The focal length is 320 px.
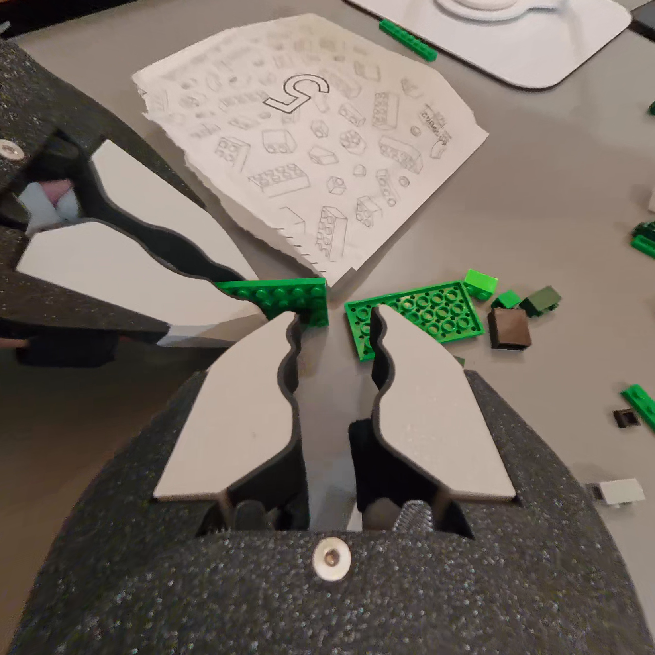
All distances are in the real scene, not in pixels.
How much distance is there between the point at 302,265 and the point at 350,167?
63 millimetres

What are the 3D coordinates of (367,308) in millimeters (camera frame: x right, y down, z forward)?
(21, -9, 164)

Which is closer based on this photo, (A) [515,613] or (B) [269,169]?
(A) [515,613]

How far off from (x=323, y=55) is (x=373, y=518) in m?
0.272

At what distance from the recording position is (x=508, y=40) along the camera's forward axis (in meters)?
0.269

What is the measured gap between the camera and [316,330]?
0.543 feet

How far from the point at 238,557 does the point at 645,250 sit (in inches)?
9.78

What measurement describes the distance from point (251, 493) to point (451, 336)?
125mm

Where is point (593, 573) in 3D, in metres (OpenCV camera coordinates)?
(0.043, 0.039, 0.049)

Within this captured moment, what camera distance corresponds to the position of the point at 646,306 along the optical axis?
167 mm

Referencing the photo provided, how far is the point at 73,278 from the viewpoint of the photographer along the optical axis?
0.096m

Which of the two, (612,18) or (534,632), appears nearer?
(534,632)

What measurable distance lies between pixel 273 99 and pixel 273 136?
0.036 metres

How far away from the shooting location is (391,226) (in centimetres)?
18.5

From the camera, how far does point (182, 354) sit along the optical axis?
161mm

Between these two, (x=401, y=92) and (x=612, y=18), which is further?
(x=612, y=18)

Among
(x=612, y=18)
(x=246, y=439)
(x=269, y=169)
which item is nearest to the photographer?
(x=246, y=439)

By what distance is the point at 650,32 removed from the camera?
28.2 cm

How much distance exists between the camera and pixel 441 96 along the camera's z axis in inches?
8.43

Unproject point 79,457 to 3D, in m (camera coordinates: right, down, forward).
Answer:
(-0.108, 0.057, 0.142)

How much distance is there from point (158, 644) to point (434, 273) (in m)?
0.175

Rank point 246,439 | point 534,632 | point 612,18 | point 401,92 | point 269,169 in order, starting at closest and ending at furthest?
point 534,632
point 246,439
point 269,169
point 401,92
point 612,18

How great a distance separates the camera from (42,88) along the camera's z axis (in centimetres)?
10.6
